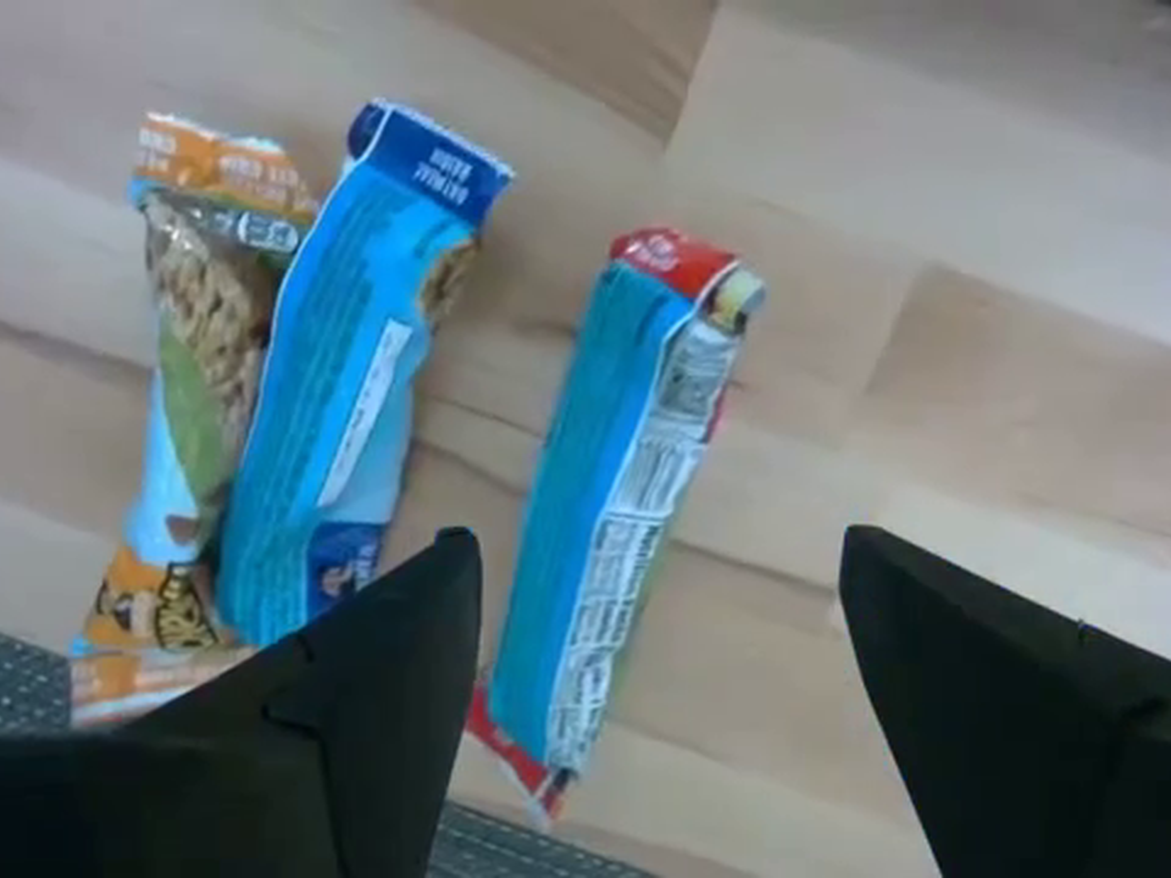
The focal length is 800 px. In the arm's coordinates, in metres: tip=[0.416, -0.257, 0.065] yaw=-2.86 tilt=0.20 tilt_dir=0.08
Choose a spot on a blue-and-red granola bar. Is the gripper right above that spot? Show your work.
Blue-and-red granola bar: pixel (615, 498)
Going straight down, the gripper lands at: (708, 454)
Offset right in the picture ≈ -0.017 m
Offset up in the picture ≈ -0.009 m
Picture right, in the arm's axes = (cos(yaw), sin(yaw)) = (cos(-2.86), sin(-2.86)) = (-0.961, -0.278)
Picture up, in the arm's axes = (-sin(yaw), cos(yaw)) = (0.278, -0.961)
Move = offset right × picture right + offset up × picture up = -0.017 × (-0.961, -0.278) + (-0.009) × (0.278, -0.961) = (0.014, 0.013) m
Target = tip + move = (0.416, -0.257) + (0.014, 0.013) = (0.430, -0.244) m
Distance to move = √(0.014² + 0.013²) = 0.019 m
Lined up (within 0.02 m)? 0.019 < 0.02, so yes
